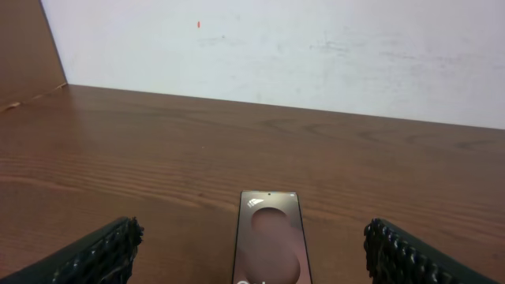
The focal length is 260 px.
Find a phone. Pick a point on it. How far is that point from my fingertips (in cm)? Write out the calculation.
Where the fingertips would meet: pixel (252, 233), depth ≈ 9.5 cm
Phone: pixel (271, 263), depth ≈ 26.1 cm
Forward = object depth - fingertip depth = 26.1 - 9.5 = 16.6 cm
Right of the fingertips ≈ 1.8 cm
Down from the fingertips ≈ 9.0 cm
Straight-line distance = √(forward² + right² + down²) = √(16.6² + 1.8² + 9.0²) = 19.0 cm
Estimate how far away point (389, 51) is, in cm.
53.0
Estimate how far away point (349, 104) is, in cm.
59.5
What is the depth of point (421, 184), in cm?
38.9
